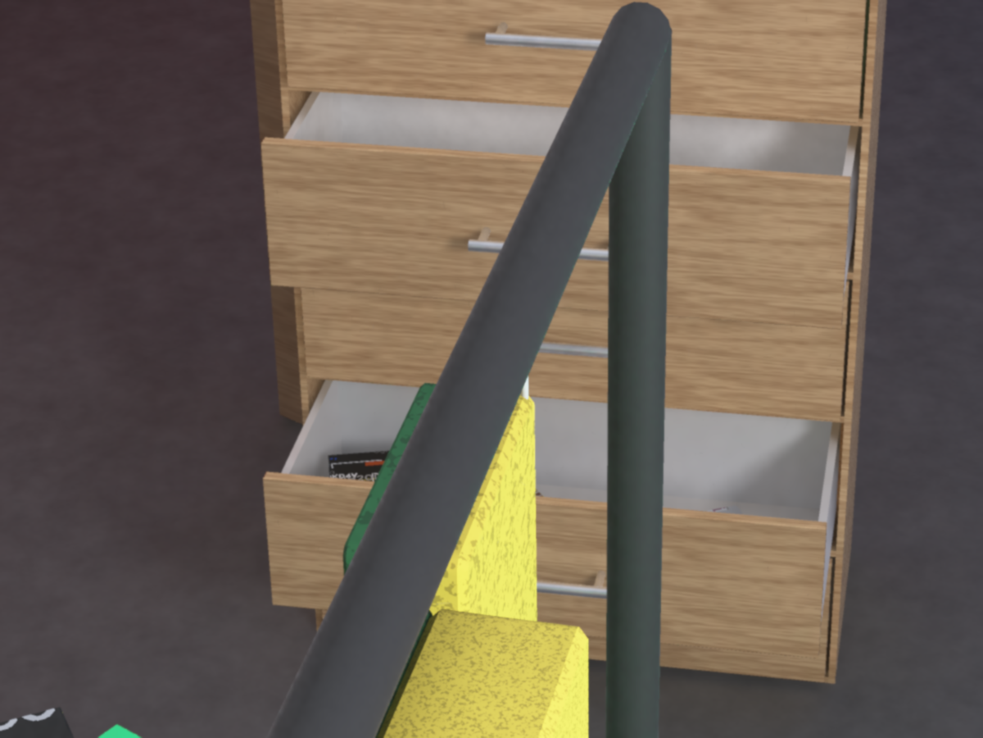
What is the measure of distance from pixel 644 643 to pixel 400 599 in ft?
1.16

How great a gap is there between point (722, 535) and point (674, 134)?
42.0 centimetres

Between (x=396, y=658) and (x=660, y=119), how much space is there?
0.30 metres

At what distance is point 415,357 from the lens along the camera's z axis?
8.270 feet

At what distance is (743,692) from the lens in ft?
8.64

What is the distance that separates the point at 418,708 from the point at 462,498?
0.05m

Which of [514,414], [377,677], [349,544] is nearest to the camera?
[377,677]

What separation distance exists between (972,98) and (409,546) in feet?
11.46

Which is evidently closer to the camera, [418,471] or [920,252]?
[418,471]

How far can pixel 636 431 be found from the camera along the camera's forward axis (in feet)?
2.55

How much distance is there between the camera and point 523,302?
57.0 cm

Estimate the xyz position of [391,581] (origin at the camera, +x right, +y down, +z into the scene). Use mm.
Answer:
(-19, 40, 478)

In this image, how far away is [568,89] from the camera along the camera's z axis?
234.1 cm

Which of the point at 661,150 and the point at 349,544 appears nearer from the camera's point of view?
the point at 349,544

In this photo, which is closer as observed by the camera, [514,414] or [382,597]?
[382,597]

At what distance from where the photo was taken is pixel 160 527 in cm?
291.3

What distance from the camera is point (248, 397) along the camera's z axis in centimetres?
315.7

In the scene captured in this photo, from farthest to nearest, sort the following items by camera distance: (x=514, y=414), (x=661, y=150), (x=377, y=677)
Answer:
1. (x=661, y=150)
2. (x=514, y=414)
3. (x=377, y=677)

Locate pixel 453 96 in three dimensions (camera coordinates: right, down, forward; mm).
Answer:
(-36, -254, 2366)

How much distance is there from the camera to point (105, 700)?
2.64 meters

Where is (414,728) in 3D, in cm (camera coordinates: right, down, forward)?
(-1.4, 6.7, 47.2)

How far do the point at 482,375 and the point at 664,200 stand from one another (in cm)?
21.3

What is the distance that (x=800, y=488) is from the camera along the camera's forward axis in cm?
260.9
